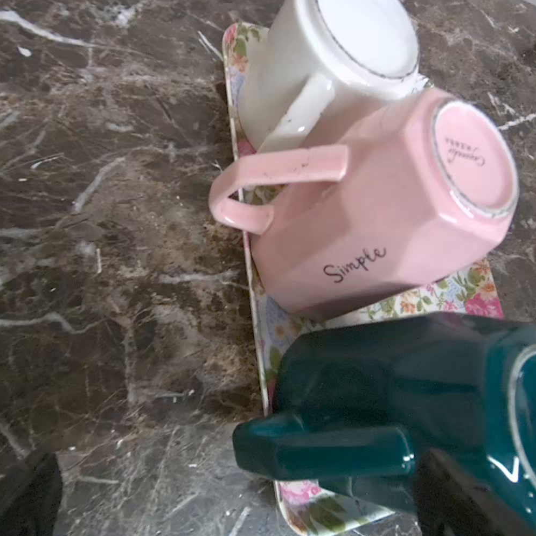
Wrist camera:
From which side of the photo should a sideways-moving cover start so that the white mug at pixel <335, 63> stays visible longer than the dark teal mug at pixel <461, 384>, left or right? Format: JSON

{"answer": "right"}

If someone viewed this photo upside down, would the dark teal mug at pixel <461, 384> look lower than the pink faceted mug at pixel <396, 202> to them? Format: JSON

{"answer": "no"}

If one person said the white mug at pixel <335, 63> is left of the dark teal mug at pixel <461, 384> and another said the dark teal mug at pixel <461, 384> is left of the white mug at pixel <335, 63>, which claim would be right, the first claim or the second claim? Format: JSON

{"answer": "the first claim"}

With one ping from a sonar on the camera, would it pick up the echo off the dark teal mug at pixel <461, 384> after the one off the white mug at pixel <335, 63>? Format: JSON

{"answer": "no"}

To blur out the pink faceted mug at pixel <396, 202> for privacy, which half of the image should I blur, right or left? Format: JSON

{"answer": "right"}

